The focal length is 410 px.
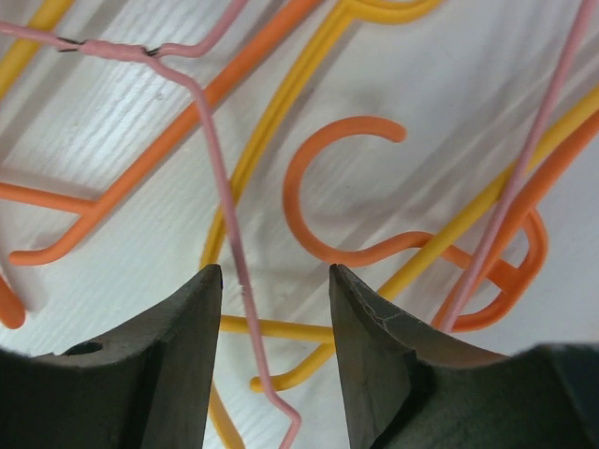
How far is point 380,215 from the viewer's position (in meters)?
0.18

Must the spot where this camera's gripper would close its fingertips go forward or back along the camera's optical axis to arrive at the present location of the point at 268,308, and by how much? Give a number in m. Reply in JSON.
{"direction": "forward", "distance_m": 0.043}

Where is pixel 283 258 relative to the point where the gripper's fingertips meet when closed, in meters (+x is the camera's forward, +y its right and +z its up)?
(0.035, 0.002, 0.002)

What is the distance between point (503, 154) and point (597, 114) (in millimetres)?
33

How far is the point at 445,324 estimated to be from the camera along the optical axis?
0.18 metres

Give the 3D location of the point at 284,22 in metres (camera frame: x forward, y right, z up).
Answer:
(0.147, -0.006, 0.073)

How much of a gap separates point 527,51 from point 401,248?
0.09 metres

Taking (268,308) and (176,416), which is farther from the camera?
(268,308)

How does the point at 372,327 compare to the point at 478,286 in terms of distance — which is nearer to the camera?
the point at 372,327

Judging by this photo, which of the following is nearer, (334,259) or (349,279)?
(349,279)

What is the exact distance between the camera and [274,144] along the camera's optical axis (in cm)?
16.6

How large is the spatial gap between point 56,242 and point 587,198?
23.1 centimetres

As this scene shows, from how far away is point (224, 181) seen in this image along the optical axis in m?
0.17

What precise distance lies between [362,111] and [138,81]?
0.295ft

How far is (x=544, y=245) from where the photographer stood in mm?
171

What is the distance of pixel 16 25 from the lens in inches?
5.53

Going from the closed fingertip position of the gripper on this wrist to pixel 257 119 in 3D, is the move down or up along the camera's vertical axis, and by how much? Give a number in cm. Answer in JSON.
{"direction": "up", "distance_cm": 6.0}

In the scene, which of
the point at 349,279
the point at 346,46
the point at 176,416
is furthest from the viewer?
the point at 346,46

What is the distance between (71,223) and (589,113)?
20.9 cm

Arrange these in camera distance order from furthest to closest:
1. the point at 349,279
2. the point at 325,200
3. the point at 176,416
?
1. the point at 325,200
2. the point at 349,279
3. the point at 176,416

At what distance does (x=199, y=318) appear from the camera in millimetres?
102

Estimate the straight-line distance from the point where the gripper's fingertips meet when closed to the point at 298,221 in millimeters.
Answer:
32

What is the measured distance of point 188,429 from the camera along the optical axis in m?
0.09

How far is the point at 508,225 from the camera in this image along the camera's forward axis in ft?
0.55

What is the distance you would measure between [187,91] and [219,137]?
0.072 ft

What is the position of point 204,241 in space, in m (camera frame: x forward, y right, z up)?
(0.180, -0.043, -0.008)

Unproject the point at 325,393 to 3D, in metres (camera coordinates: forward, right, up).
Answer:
(0.211, 0.013, -0.088)
